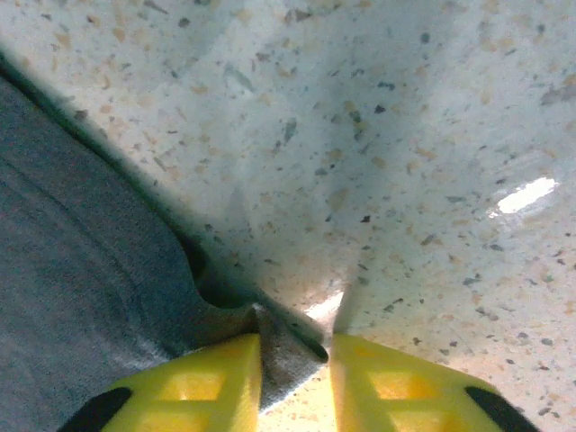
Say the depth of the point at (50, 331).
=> 9.3 centimeters.
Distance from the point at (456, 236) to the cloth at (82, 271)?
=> 8.4 centimeters.
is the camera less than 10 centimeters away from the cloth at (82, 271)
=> Yes.
